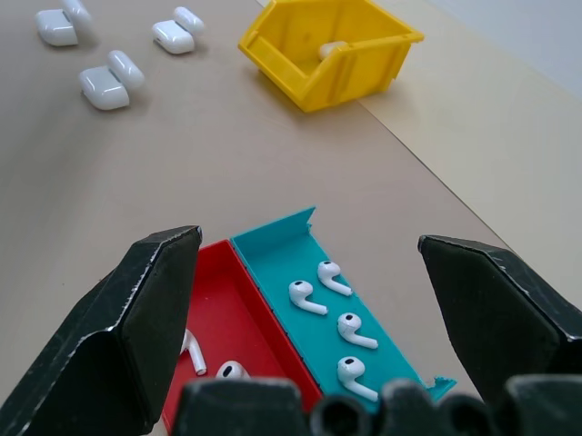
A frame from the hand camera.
**Question:** ok so the surface at (x=68, y=111) and the surface at (x=451, y=267), which one is further away from the camera in this shot
Use a full sentence.
**Answer:** Comparing the surface at (x=68, y=111) with the surface at (x=451, y=267), the object at greater depth is the surface at (x=68, y=111).

**Question:** Could you estimate how far the surface at (x=258, y=349) is from the camera? Use a full sentence.
**Answer:** The camera is separated from the surface at (x=258, y=349) by 8.4 inches.

**Question:** Distance from the surface at (x=258, y=349) to the surface at (x=68, y=111)? Use a full sentence.
**Answer:** From the surface at (x=68, y=111) to the surface at (x=258, y=349) it is 10.7 inches.

**Question:** The surface at (x=81, y=49) is less than 7 inches from camera, true?
**Answer:** no

**Question:** Find the real distance, not the image one, between the surface at (x=451, y=267) and the surface at (x=51, y=112). Use a full sentence.
**Answer:** A straight line from the surface at (x=451, y=267) to the surface at (x=51, y=112) would be 13.9 inches long.

**Question:** Between the surface at (x=51, y=112) and the surface at (x=334, y=356), what's closest to the camera? Use a full sentence.
**Answer:** In this photo, of the surface at (x=51, y=112) and the surface at (x=334, y=356), the one closer to the camera is the surface at (x=334, y=356).

